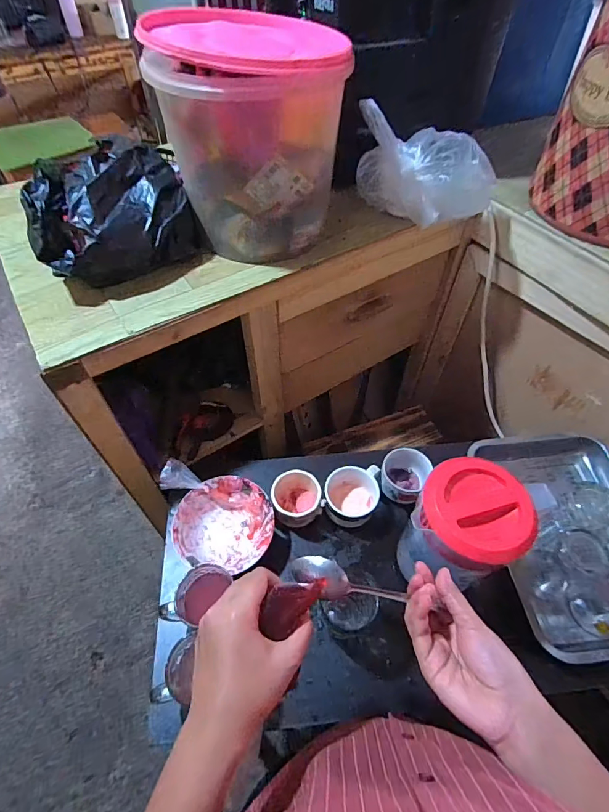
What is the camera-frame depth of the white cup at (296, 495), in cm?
67.7
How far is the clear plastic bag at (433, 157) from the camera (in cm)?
63.7
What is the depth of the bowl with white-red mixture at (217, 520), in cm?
65.7
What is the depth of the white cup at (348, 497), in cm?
68.1
